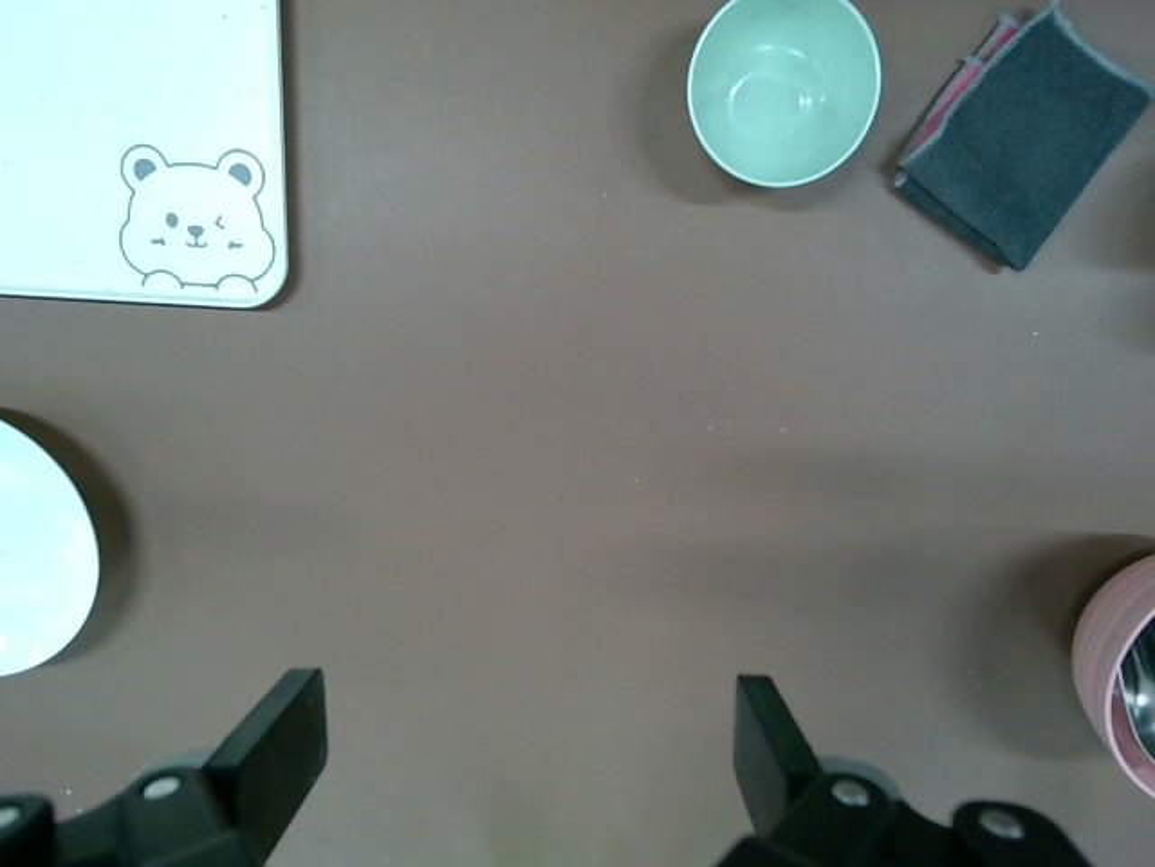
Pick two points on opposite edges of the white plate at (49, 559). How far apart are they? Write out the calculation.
Physical size ~ 16.1 cm
Opposite edges: (49, 457), (49, 658)
Size in pixels = 658 - 457 = 201 px
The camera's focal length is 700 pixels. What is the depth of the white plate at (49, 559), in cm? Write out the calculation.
Depth = focal length * physical size / size in pixels = 700 * 16.1 / 201 = 56.1 cm
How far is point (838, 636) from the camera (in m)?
0.559
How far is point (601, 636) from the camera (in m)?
0.565
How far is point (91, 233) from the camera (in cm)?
50.8
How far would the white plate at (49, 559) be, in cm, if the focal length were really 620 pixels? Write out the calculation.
Depth = focal length * physical size / size in pixels = 620 * 16.1 / 201 = 49.7 cm
